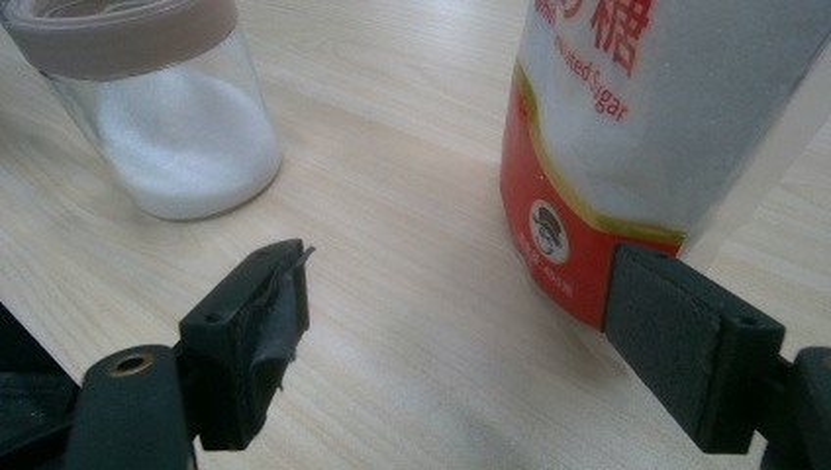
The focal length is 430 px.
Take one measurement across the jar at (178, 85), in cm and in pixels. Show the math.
Real span ~ 7.0 cm
Edges: (76, 119), (249, 63)
Span in the image = sqrt((249 - 76)**2 + (119 - 63)**2) = 182 px
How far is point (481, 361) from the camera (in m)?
0.154
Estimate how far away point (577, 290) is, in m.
0.145
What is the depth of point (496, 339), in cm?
15.9
